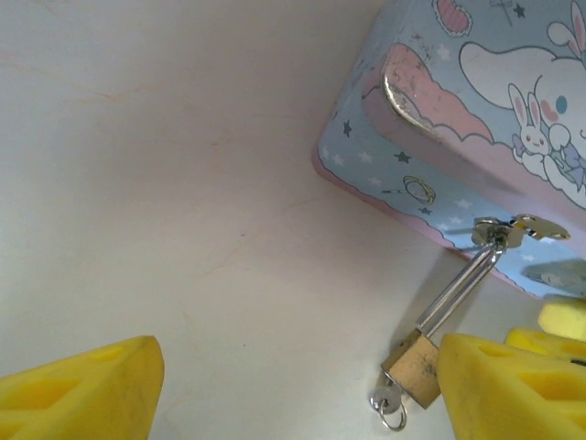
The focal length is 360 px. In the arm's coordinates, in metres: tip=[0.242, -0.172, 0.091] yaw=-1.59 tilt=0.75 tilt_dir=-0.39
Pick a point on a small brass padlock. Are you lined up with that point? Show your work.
Small brass padlock: at (414, 366)
Spot straight below the gripper: (247, 330)
Gap right in the image ≈ 0.077 m
Gap up in the image ≈ -0.018 m
Image right, in the arm's axes = (cos(yaw), sin(yaw)) = (cos(-1.59), sin(-1.59)) = (-0.019, -1.000)
Image up, in the arm's axes = (-sin(yaw), cos(yaw)) = (1.000, -0.019)
Move = gap right · image right + gap up · image up = 0.077 · (-0.019, -1.000) + (-0.018) · (1.000, -0.019) = (-0.019, -0.077) m
Goal = tip + move = (0.242, -0.172) + (-0.019, -0.077) = (0.223, -0.249) m
Distance to move = √((-0.019)² + (-0.077)²) = 0.079 m
Lined up (within 0.02 m)? 0.079 ≥ 0.02, so no
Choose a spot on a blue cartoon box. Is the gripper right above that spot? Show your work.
Blue cartoon box: at (476, 137)
Spot straight below the gripper: (247, 330)
Gap right in the image ≈ 0.062 m
Gap up in the image ≈ 0.066 m
Image right, in the arm's axes = (cos(yaw), sin(yaw)) = (cos(-1.59), sin(-1.59)) = (-0.019, -1.000)
Image up, in the arm's axes = (-sin(yaw), cos(yaw)) = (1.000, -0.019)
Move = gap right · image right + gap up · image up = 0.062 · (-0.019, -1.000) + 0.066 · (1.000, -0.019) = (0.065, -0.063) m
Goal = tip + move = (0.242, -0.172) + (0.065, -0.063) = (0.307, -0.235) m
Distance to move = √(0.065² + (-0.063)²) = 0.091 m
Lined up (within 0.02 m)? 0.091 ≥ 0.02, so no
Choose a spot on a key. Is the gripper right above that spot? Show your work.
Key: at (386, 400)
Spot straight below the gripper: (247, 330)
Gap right in the image ≈ 0.070 m
Gap up in the image ≈ -0.036 m
Image right, in the arm's axes = (cos(yaw), sin(yaw)) = (cos(-1.59), sin(-1.59)) = (-0.019, -1.000)
Image up, in the arm's axes = (-sin(yaw), cos(yaw)) = (1.000, -0.019)
Move = gap right · image right + gap up · image up = 0.070 · (-0.019, -1.000) + (-0.036) · (1.000, -0.019) = (-0.037, -0.069) m
Goal = tip + move = (0.242, -0.172) + (-0.037, -0.069) = (0.205, -0.241) m
Distance to move = √((-0.037)² + (-0.069)²) = 0.078 m
Lined up (within 0.02 m)? 0.078 ≥ 0.02, so no
